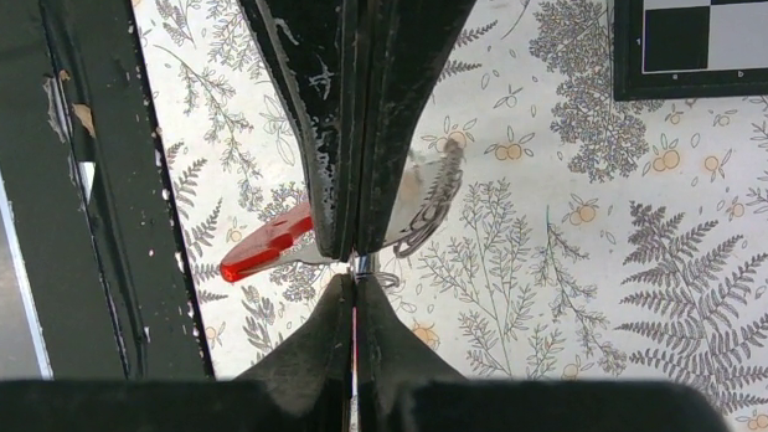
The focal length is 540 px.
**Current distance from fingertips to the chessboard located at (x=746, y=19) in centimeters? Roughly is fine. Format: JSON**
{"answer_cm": 30}

